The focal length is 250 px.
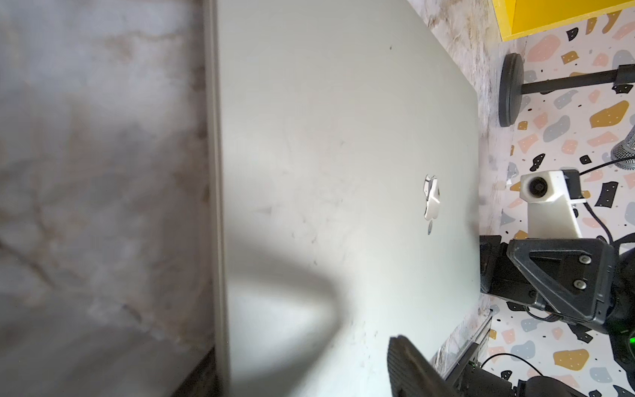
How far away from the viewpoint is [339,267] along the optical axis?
0.343 ft

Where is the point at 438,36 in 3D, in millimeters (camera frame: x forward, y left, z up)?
(212, -98, 123)

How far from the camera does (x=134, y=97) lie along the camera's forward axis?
66 mm

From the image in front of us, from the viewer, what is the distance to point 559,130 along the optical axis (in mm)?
593

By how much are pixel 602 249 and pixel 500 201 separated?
0.361m

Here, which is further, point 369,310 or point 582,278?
point 582,278

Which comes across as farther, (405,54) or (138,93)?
(405,54)

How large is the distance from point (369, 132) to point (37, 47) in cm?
10.6

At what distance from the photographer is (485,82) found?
1.134ft

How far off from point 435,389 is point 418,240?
10.6 centimetres

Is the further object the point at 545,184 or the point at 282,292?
the point at 545,184

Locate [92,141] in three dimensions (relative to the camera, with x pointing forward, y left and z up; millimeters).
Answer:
(60, 54, 13)

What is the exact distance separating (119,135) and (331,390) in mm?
114

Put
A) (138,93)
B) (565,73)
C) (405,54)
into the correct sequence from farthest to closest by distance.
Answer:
(565,73)
(405,54)
(138,93)

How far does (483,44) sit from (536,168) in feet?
1.474

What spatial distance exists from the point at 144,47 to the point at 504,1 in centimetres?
44.0

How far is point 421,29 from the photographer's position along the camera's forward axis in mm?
174

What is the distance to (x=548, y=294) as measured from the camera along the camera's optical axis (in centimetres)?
21.7

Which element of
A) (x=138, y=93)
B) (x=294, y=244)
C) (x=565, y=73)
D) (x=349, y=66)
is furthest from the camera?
(x=565, y=73)

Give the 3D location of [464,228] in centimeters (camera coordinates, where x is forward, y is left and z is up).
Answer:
(25.9, -15.0, -2.9)

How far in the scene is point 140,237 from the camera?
0.069 metres

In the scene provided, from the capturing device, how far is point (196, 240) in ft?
0.263

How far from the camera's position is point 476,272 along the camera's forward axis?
30.9 cm
